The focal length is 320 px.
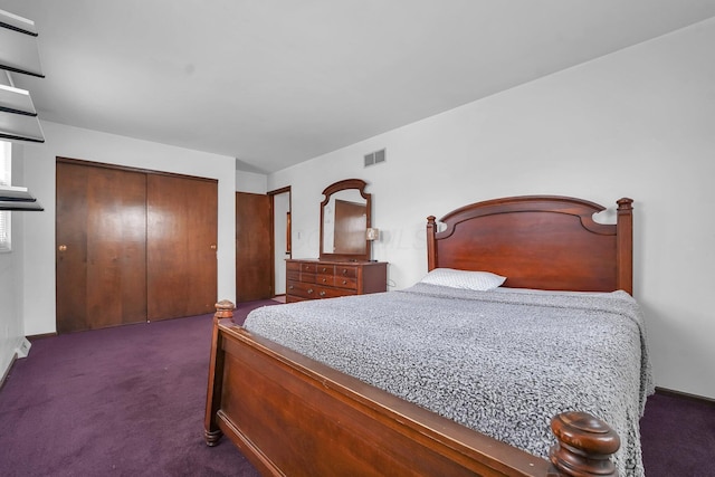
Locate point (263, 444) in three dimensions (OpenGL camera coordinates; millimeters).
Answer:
(-394, -858, -1344)

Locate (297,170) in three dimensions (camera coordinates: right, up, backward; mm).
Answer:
(-1004, 1144, -5406)

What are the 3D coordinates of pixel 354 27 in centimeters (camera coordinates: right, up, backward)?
(-2, 138, -211)

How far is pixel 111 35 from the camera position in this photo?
2.13 meters

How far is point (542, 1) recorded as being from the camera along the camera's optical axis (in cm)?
188

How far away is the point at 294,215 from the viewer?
214 inches

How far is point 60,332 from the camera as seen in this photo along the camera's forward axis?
3699 millimetres

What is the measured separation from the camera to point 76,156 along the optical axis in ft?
12.4

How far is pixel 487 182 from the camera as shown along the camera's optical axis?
9.89 ft

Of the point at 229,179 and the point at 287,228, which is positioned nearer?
the point at 229,179

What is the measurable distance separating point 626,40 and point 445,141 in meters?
1.52

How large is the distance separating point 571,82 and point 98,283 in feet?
17.6

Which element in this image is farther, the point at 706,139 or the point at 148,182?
the point at 148,182

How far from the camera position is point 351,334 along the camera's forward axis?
120 centimetres

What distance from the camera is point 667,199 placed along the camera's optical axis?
2180mm

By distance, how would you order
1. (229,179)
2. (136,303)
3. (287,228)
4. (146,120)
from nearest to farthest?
1. (146,120)
2. (136,303)
3. (229,179)
4. (287,228)

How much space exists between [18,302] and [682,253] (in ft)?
18.5

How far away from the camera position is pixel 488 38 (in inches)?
87.2

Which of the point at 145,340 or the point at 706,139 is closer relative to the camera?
the point at 706,139

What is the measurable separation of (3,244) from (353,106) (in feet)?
10.9

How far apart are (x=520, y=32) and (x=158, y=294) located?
487 centimetres

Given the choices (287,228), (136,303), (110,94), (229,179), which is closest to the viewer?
(110,94)

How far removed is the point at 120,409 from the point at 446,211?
9.97 feet
